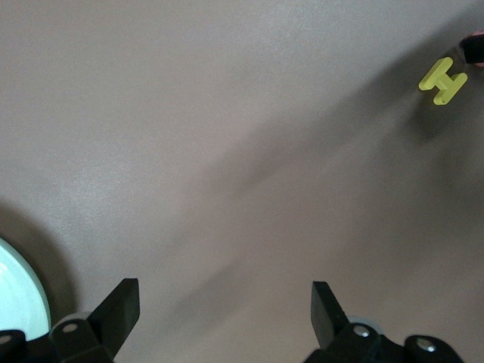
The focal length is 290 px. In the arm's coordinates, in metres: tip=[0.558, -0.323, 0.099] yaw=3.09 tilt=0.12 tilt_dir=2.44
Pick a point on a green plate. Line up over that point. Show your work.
Green plate: at (15, 299)
Where the gripper would land: (221, 235)
Error right in the image ≈ -0.178 m
Error up in the image ≈ -0.044 m
Image right, in the arm's axes = (cos(yaw), sin(yaw)) = (cos(3.09), sin(3.09)) = (-0.999, 0.052)
Image up, in the arm's axes = (-sin(yaw), cos(yaw)) = (-0.052, -0.999)
Move = error right * image right + error up * image up = -0.178 * (-0.999, 0.052) + (-0.044) * (-0.052, -0.999) = (0.180, 0.035) m
New position = tip + move = (0.558, -0.323) + (0.180, 0.035) = (0.738, -0.288) m
Distance to move = sqrt(0.180^2 + 0.035^2) = 0.183 m
Lined up to begin with (within 0.02 m)? 0.183 >= 0.02, so no
